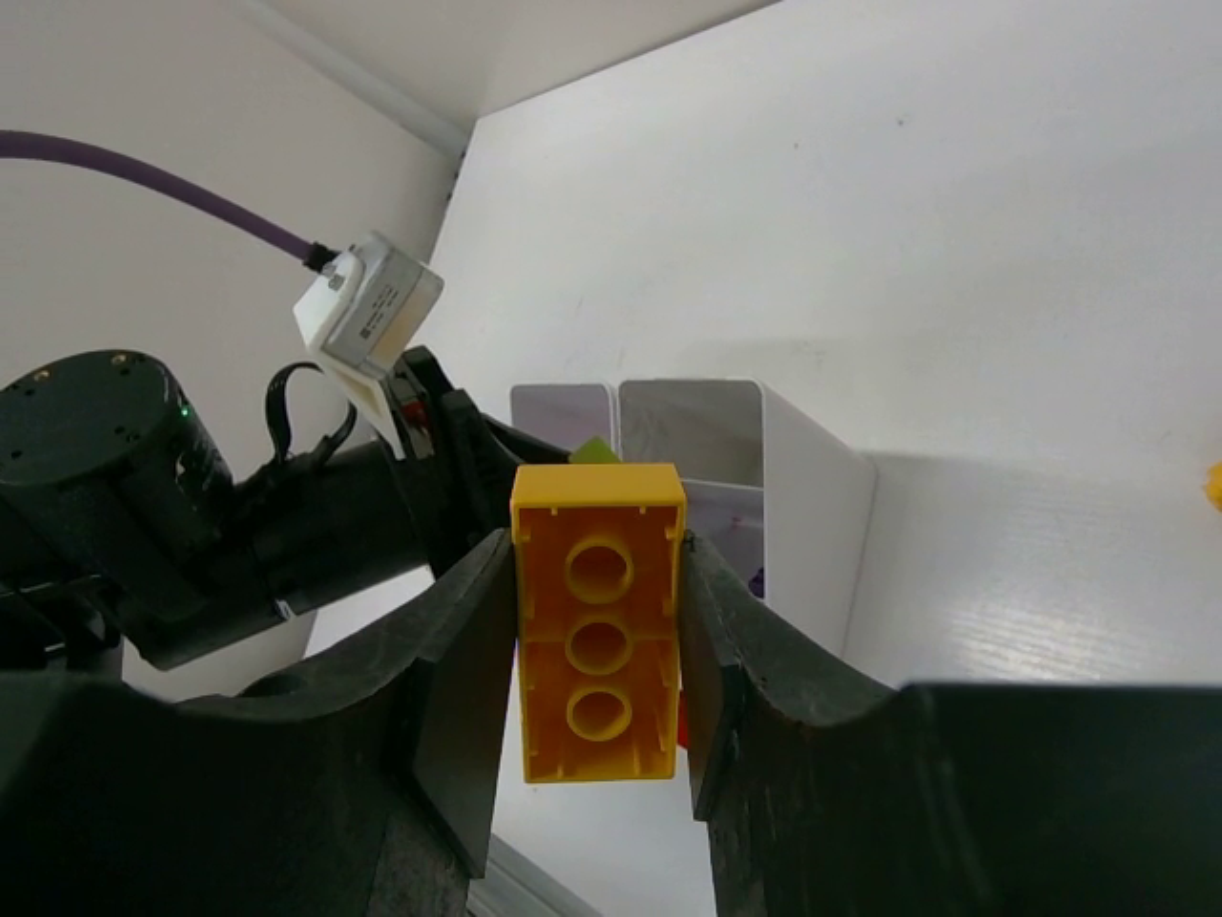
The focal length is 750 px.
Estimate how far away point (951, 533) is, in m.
0.400
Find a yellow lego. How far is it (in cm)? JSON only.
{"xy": [596, 526], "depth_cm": 13.7}
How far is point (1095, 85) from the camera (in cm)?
41.7
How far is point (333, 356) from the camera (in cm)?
25.0
